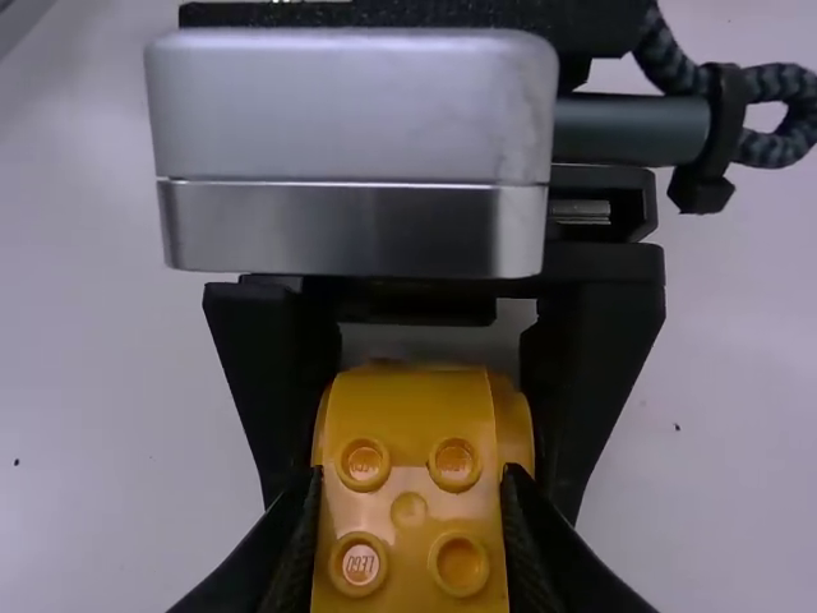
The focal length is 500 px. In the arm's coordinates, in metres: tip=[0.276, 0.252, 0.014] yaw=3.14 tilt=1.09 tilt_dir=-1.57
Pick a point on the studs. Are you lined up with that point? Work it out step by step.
Studs: pixel (455, 464)
Spot straight below the gripper: (413, 496)
Error right in the picture ≈ 0.008 m
Error up in the picture ≈ 0.003 m
Picture right, in the arm's axes = (cos(yaw), sin(yaw)) = (cos(3.14), sin(3.14)) = (-1.000, 0.002)
Picture up, in the arm's axes = (-sin(yaw), cos(yaw)) = (-0.002, -1.000)
Move = error right × picture right + error up × picture up = 0.008 × (-1.000, 0.002) + 0.003 × (-0.002, -1.000) = (-0.008, -0.003) m
Goal = tip + move = (0.276, 0.252) + (-0.008, -0.003) = (0.268, 0.249) m
Distance to move = √((-0.008)² + (-0.003)²) = 0.009 m
Lined up (within 0.02 m)? 0.009 < 0.02, so yes
